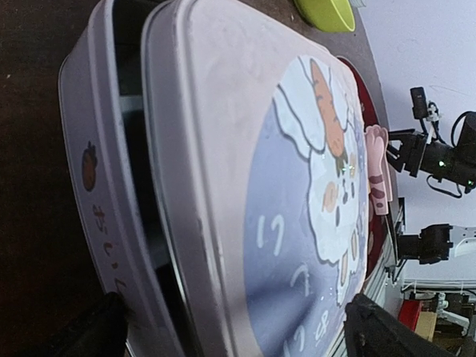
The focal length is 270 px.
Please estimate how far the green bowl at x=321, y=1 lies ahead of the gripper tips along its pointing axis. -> 24.9 cm.
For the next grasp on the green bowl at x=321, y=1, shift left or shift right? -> Right.
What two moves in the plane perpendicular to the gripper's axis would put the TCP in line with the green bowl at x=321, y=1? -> Right by 9.6 cm, up by 16.0 cm.
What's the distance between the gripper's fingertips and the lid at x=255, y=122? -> 7.0 cm.
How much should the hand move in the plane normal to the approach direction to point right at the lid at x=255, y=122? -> Right by 0.5 cm, up by 6.9 cm.
